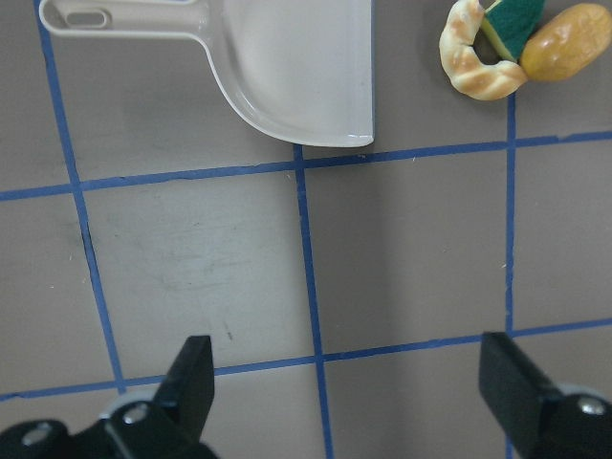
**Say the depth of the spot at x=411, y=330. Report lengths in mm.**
546

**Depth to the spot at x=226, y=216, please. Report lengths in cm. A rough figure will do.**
50

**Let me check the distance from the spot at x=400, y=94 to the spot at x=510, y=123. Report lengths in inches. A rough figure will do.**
5

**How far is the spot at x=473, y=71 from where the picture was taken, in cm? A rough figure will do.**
46

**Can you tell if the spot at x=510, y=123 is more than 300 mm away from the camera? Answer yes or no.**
Yes

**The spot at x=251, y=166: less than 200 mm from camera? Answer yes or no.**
No

